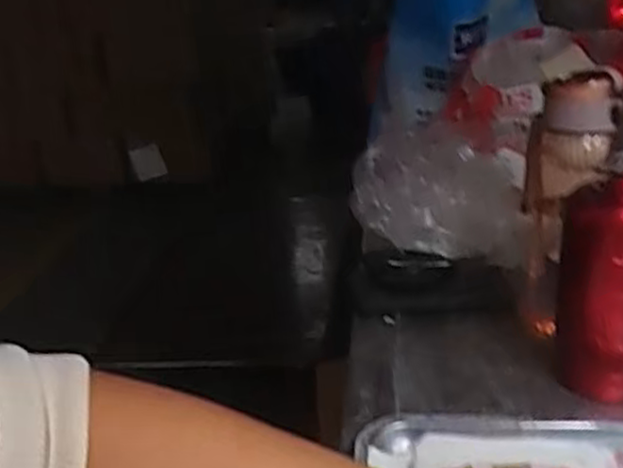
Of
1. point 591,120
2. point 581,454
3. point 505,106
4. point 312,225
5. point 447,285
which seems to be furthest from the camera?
point 312,225

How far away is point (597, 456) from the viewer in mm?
501

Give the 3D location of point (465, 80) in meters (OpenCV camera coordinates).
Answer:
(0.221, -0.221, 1.060)

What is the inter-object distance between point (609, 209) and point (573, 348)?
131 millimetres

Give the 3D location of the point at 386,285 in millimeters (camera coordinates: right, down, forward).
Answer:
(77, 52, 749)

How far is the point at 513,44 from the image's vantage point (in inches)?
40.56

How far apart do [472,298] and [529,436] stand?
23.4 cm

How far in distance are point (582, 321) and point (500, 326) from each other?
12.1 centimetres

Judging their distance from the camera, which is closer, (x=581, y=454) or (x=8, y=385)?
(x=8, y=385)

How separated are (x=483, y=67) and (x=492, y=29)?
0.08 m

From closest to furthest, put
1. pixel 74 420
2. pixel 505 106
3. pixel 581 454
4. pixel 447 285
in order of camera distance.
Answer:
pixel 74 420, pixel 581 454, pixel 447 285, pixel 505 106

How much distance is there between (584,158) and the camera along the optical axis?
2.024ft

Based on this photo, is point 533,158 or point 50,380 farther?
point 533,158

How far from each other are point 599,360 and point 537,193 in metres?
0.17

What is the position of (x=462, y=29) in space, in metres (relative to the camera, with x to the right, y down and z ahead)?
(0.214, -0.289, 1.043)

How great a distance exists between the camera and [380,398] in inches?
23.28

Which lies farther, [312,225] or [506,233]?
[312,225]

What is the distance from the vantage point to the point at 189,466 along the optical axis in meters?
0.33

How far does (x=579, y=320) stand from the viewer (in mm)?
583

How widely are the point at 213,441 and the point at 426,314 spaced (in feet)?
1.36

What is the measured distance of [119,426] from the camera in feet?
1.09

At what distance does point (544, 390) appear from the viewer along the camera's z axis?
1.993 ft

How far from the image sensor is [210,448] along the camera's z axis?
1.091 feet
